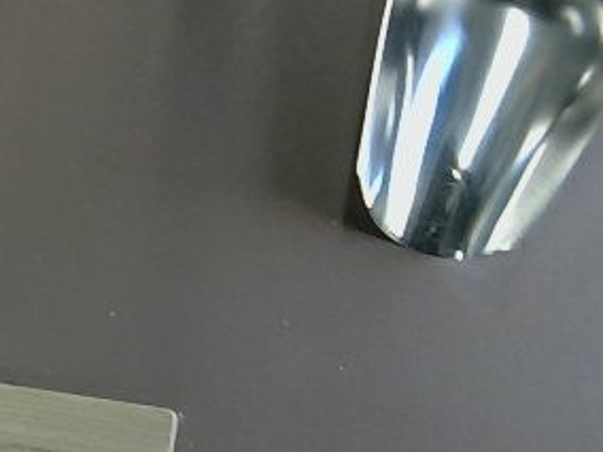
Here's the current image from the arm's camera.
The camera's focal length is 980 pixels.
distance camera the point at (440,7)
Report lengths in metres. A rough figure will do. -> 0.39
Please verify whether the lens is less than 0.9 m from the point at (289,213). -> Yes
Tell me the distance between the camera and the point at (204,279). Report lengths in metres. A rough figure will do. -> 0.39
